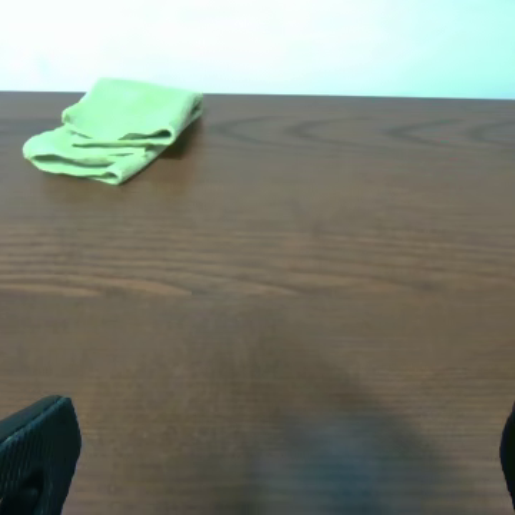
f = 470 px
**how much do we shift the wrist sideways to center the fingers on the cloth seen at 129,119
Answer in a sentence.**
Relative to the jaws, the side-to-side position of the cloth seen at 129,119 is 6.1 inches to the left.

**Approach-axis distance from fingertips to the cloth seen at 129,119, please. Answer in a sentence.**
Depth-wise, along the approach, the cloth seen at 129,119 lies in front of the fingers by 15.6 inches.

